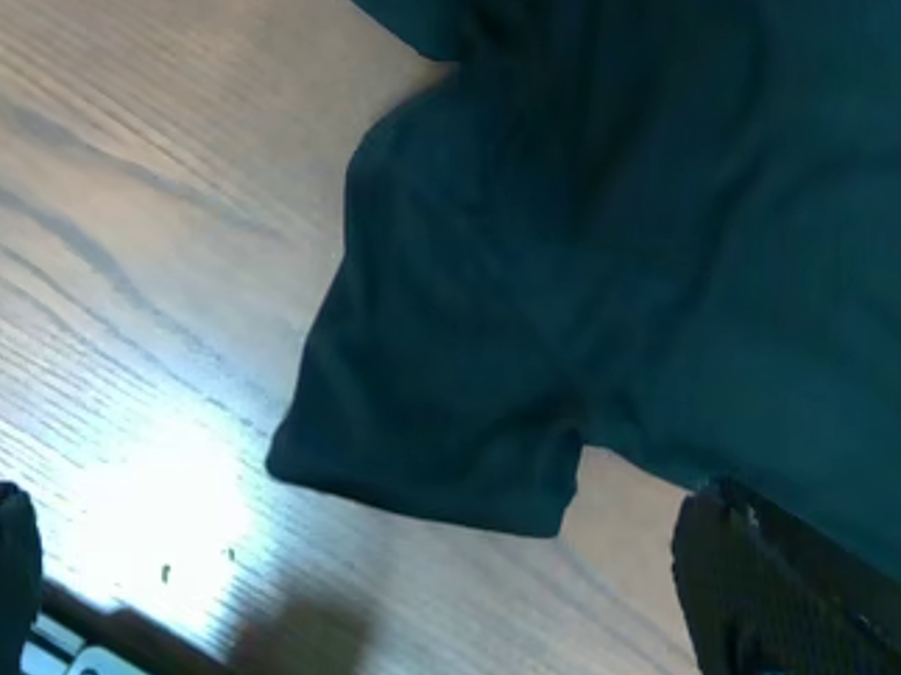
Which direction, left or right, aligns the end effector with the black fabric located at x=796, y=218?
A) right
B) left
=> A) right
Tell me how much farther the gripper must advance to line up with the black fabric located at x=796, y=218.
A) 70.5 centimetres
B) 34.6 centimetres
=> B) 34.6 centimetres
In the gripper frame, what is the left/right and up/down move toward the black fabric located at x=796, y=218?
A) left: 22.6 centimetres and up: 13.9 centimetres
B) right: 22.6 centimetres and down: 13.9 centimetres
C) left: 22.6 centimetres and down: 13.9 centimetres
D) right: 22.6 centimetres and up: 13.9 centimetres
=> B) right: 22.6 centimetres and down: 13.9 centimetres
